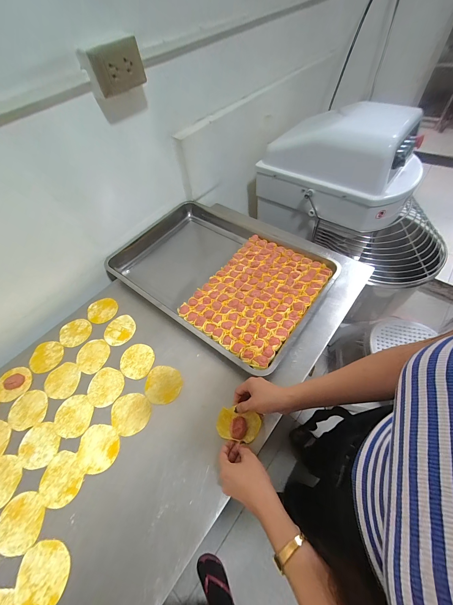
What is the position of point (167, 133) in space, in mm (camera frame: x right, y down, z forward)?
(-175, -503, 703)

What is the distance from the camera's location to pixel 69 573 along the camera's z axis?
376 mm

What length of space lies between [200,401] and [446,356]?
0.44m

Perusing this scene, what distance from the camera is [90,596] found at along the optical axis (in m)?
0.36

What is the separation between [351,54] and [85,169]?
816 mm

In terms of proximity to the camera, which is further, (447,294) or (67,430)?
(447,294)

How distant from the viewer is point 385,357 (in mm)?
359

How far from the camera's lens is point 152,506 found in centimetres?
41.7

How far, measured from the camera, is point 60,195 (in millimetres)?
618

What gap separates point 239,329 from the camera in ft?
1.82

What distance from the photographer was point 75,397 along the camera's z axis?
53.5 cm

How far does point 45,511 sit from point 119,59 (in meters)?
0.89

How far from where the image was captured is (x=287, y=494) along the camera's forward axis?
988 mm

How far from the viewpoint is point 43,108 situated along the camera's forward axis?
520 millimetres

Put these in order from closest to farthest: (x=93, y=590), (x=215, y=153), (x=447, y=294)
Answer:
1. (x=93, y=590)
2. (x=215, y=153)
3. (x=447, y=294)

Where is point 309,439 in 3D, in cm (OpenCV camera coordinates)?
(37.1, 61.4, 106.3)

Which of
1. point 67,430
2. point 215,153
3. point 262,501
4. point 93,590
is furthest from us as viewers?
point 215,153

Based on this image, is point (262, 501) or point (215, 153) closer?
point (262, 501)

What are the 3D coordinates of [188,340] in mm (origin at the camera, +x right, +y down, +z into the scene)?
(-95, 96, 596)

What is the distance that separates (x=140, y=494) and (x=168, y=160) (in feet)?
2.83

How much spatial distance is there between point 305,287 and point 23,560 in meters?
0.75

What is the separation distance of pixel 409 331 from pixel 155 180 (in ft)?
3.48

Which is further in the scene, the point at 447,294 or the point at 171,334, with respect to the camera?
the point at 447,294
